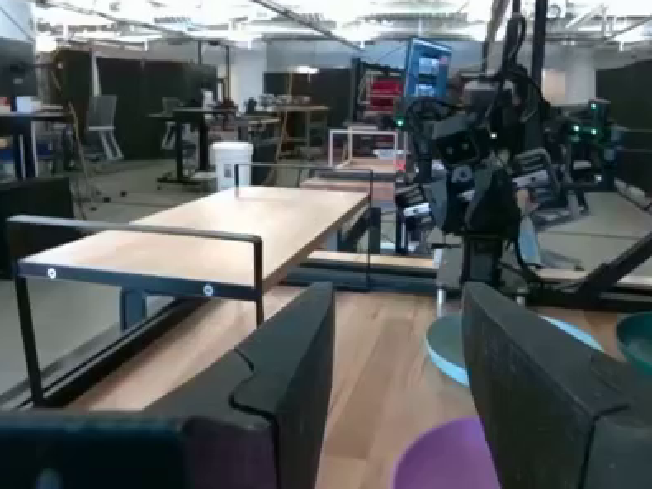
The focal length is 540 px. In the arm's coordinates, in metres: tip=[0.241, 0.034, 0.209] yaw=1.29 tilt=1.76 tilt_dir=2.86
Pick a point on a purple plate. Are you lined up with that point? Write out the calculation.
Purple plate: at (443, 473)
Going straight down, the gripper lands: below the picture
Offset right in the picture ≈ 0.054 m
Offset up in the picture ≈ 0.245 m
Picture right, in the arm's axes = (cos(yaw), sin(yaw)) = (cos(1.29), sin(1.29)) = (0.277, 0.961)
Picture up, in the arm's axes = (-sin(yaw), cos(yaw)) = (-0.961, 0.277)
Move = offset right × picture right + offset up × picture up = 0.054 × (0.277, 0.961) + 0.245 × (-0.961, 0.277) = (-0.220, 0.120) m
Goal = tip + move = (0.241, 0.034) + (-0.220, 0.120) = (0.021, 0.154) m
Distance to move = √((-0.220)² + 0.120²) = 0.251 m
Lined up (within 0.02 m)? 0.251 ≥ 0.02, so no
